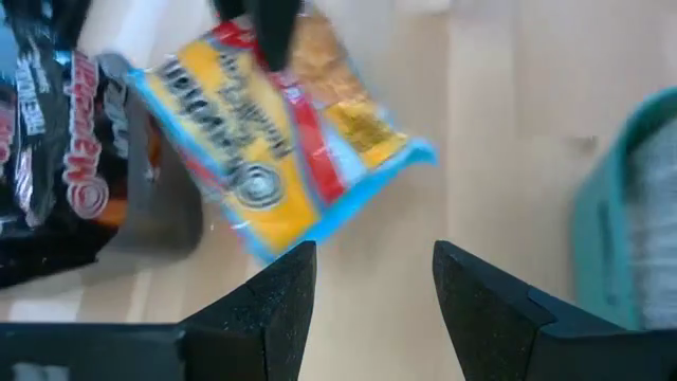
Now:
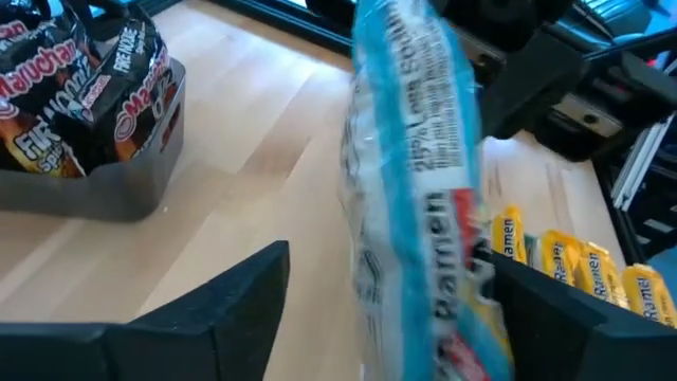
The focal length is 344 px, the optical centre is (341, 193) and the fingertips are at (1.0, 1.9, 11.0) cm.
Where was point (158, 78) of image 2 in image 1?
[91, 107]
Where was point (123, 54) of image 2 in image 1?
[29, 106]
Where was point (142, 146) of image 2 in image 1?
[127, 195]
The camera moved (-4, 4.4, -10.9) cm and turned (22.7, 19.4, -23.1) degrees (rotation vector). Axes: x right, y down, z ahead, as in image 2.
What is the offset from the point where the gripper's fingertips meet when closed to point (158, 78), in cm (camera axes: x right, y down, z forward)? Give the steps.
Same point in image 1: (91, 107)
Lens distortion: small
Corrected for the turn = (91, 107) rotated by (-22.7, -19.4, 23.1) degrees = (-62, 95)
Disparity in x = -62 - 158 = -220 px
Pixels from centre = -62 - 341 = -403 px
Depth = (focal length · move right - pixels from centre · move ahead) / disparity = (344 · (-4) - (-403) · (-10.9)) / (-220) = (-1376 - 4392.7) / (-220) = -5768.7 / (-220) = 26.2 cm
Right of the camera ≈ -14.1 cm
Down from the camera ≈ -8.9 cm
From the fingertips = (right, down, depth) - fingertips = (-14.1, -8.9, 26.2) - (1.0, 1.9, 11.0) = (-15.1, -10.8, 15.2) cm
Between the fingers? no
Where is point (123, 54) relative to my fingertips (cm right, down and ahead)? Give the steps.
Same point in image 1: (29, 106)
Lens distortion: small
Corrected for the turn = (29, 106) rotated by (-22.7, -19.4, 23.1) degrees = (-154, 53)
Disparity in x = -154 - 123 = -277 px
Pixels from centre = -154 - 341 = -495 px
Depth = (focal length · move right - pixels from centre · move ahead) / disparity = (344 · (-4) - (-495) · (-10.9)) / (-277) = (-1376 - 5395.5) / (-277) = -6771.5 / (-277) = 24.4 cm
Right of the camera ≈ -15.7 cm
Down from the camera ≈ -10.1 cm
From the fingertips = (right, down, depth) - fingertips = (-15.7, -10.1, 24.4) - (1.0, 1.9, 11.0) = (-16.7, -12.0, 13.4) cm
Between the fingers? no
